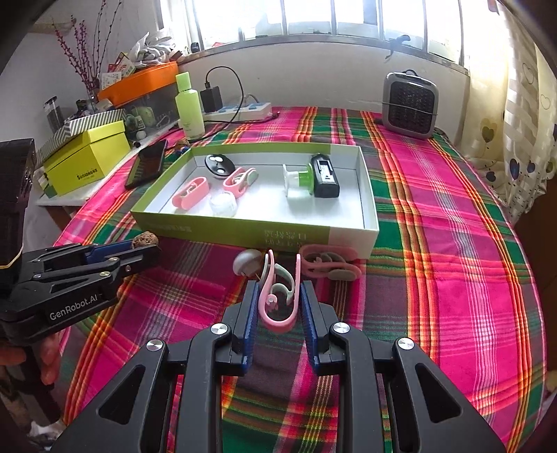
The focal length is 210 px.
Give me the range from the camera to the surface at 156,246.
0.156 metres
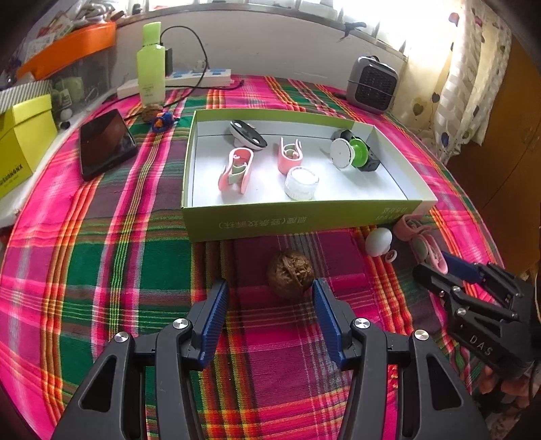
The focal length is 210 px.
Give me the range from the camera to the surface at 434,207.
0.223 metres
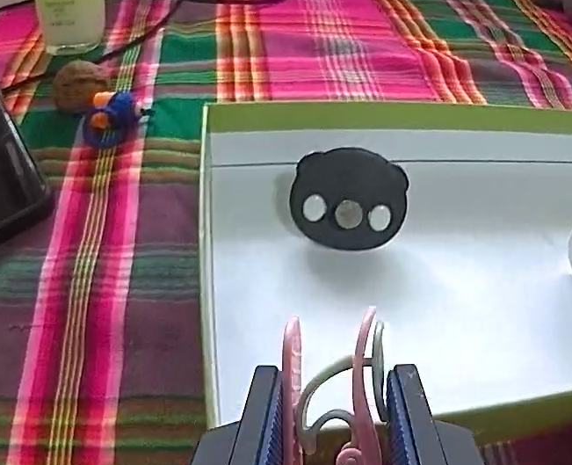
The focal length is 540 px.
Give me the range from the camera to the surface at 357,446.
0.110 metres
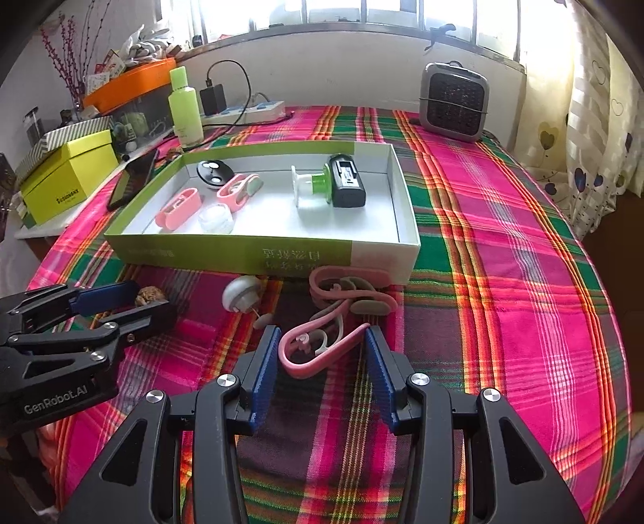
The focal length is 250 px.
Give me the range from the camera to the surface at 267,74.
0.476 metres
